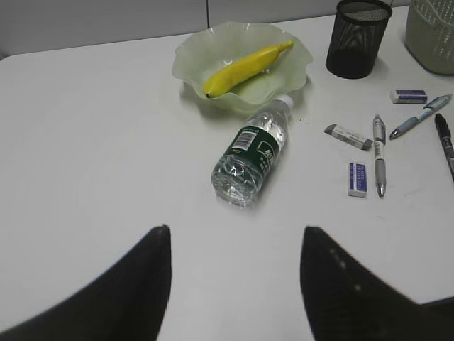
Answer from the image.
Along the image's horizontal, which way should someone push the banana to move it toward the eraser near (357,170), left or right?

right

Which side of the frame, right or left, would you cut away to lose the white cap near (286,99) while keeping the eraser?

left

